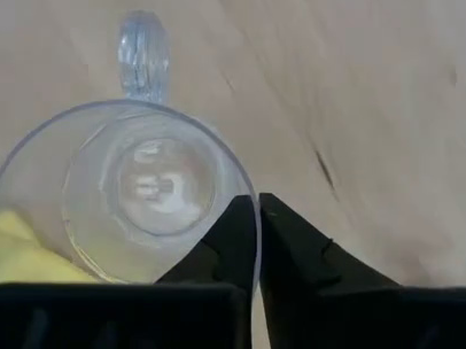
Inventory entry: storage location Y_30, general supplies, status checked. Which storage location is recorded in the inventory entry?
The recorded storage location is Y_30.
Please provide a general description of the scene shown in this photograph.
The photograph looks down on a clear cup with a handle, which stands on a pale surface with a wood-like appearance. Part of a yellow item is visible at the left, and the dark fingers of a gripper extend from the bottom edge beside the rim of the cup.
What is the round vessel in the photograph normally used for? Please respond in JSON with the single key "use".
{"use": "holding beverages for drinking"}
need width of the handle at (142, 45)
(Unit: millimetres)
34 mm
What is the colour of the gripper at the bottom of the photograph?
The gripper is black.
